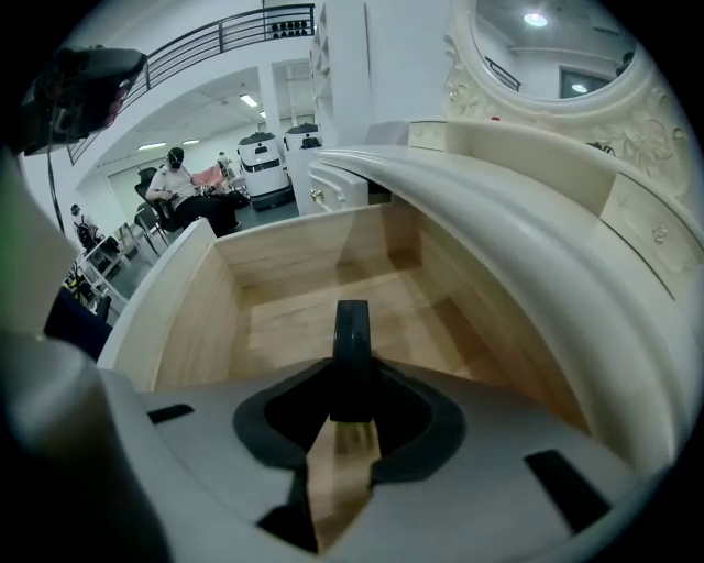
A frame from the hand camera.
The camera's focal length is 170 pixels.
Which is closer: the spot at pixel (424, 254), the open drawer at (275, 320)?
The open drawer at (275, 320).
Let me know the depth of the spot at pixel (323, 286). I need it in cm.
~20.7 centimeters.
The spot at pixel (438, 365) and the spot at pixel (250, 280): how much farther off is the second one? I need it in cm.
~7.0 centimeters.
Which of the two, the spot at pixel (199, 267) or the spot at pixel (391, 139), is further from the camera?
The spot at pixel (391, 139).
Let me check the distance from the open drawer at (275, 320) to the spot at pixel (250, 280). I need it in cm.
~7.1 centimeters.
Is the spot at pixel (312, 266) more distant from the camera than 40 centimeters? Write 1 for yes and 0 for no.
0
